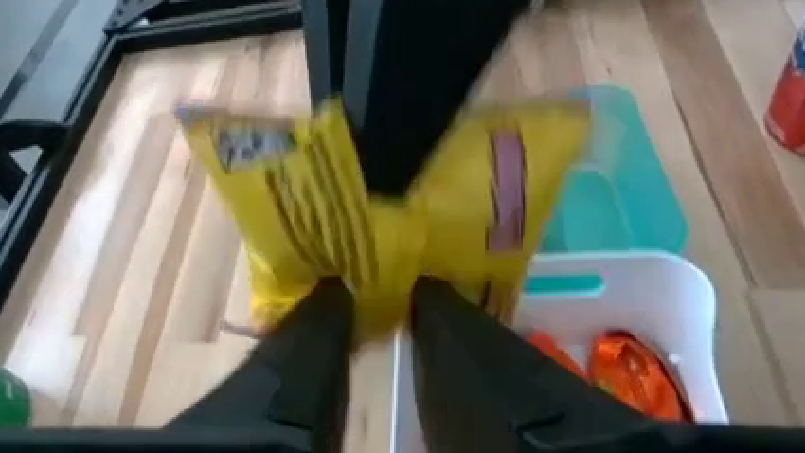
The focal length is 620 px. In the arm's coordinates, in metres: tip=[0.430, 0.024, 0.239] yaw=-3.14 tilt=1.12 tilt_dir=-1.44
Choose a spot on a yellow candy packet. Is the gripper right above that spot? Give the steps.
Yellow candy packet: pixel (459, 232)
Where the gripper would land: (386, 309)
Error right in the picture ~ 0.015 m
Error up in the picture ~ 0.008 m
Picture right, in the arm's axes = (cos(yaw), sin(yaw)) = (cos(-3.14), sin(-3.14)) = (-1.000, -0.002)
Picture up, in the arm's axes = (-sin(yaw), cos(yaw)) = (0.002, -1.000)
Move = error right * picture right + error up * picture up = 0.015 * (-1.000, -0.002) + 0.008 * (0.002, -1.000) = (-0.015, -0.008) m
Goal = tip + move = (0.430, 0.024) + (-0.015, -0.008) = (0.415, 0.016) m
Length of the move = sqrt((-0.015)**2 + (-0.008)**2) = 0.017 m
Lined up (within 0.02 m)? 0.017 < 0.02, so yes
